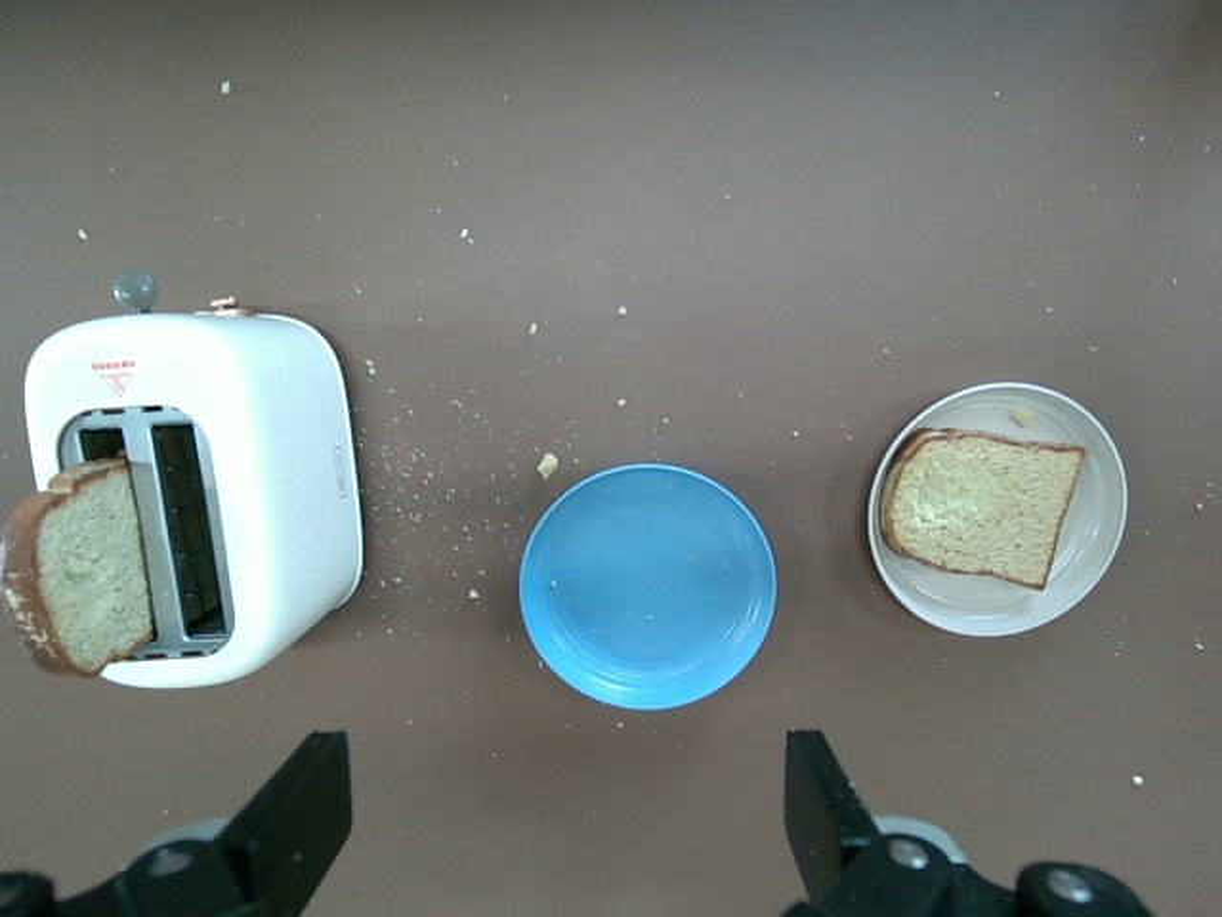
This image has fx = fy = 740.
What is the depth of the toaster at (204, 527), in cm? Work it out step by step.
Physical span ≈ 21.4 cm
Edges: (172, 314), (228, 681)
Apparent span = √((228 - 172)² + (681 - 314)²) = 371 px
Distance = focal length × physical span / apparent span = 740 × 21.4 / 371 = 42.7 cm
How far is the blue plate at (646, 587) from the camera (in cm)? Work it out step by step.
Physical span ≈ 19.8 cm
Edges: (520, 586), (776, 586)
Apparent span = 776 - 520 = 256 px
Distance = focal length × physical span / apparent span = 740 × 19.8 / 256 = 57.2 cm
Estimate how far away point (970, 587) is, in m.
0.58
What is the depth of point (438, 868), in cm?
63.6
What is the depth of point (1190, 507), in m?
0.58
